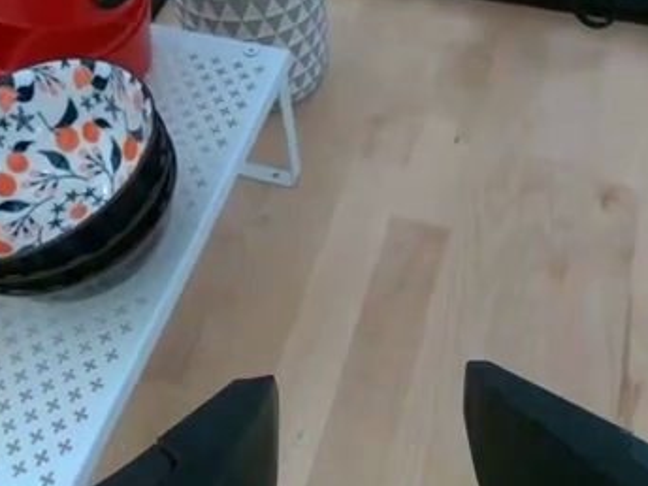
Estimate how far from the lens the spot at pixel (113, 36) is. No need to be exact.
About 14 in.
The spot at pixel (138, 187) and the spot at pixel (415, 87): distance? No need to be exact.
About 15 in.
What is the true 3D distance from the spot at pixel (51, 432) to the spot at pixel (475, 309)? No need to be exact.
About 12 in.
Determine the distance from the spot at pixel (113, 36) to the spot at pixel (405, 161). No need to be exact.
About 11 in.
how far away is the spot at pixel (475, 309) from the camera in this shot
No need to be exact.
About 18 in.
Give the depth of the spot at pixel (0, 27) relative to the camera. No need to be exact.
About 14 in.
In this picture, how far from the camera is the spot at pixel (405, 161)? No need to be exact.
About 21 in.
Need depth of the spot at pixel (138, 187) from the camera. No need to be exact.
About 10 in.
